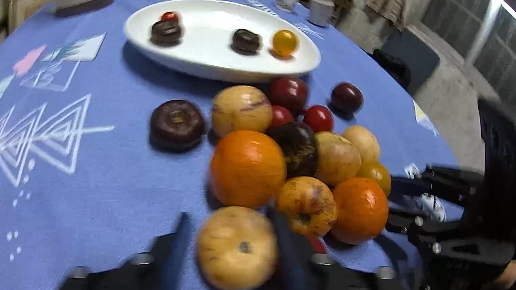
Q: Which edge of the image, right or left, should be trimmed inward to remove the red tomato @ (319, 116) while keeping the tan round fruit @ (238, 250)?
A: Right
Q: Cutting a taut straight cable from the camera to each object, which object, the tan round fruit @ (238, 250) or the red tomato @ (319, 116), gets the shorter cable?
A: The tan round fruit
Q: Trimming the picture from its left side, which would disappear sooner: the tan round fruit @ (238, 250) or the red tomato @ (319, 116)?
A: The tan round fruit
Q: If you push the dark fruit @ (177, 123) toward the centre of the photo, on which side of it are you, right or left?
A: Left
